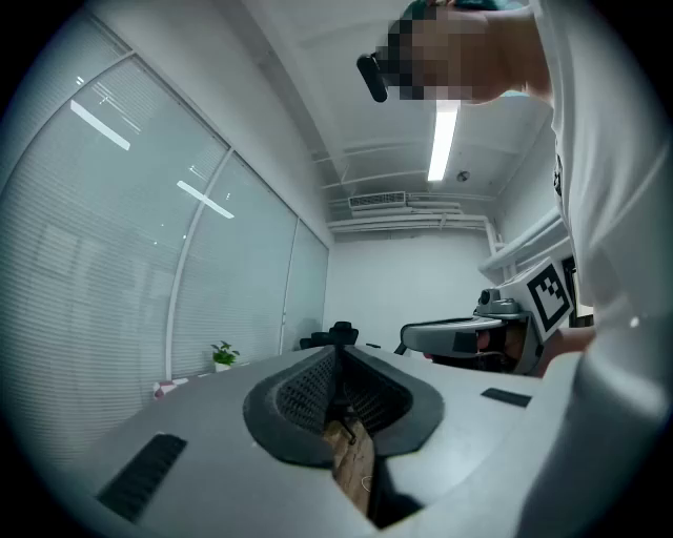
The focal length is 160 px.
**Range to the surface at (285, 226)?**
It's about 1.70 metres away.

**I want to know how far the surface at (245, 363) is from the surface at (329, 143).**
2.67 metres

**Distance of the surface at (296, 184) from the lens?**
1.85 metres, roughly.

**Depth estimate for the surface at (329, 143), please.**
Close to 1.81 metres.

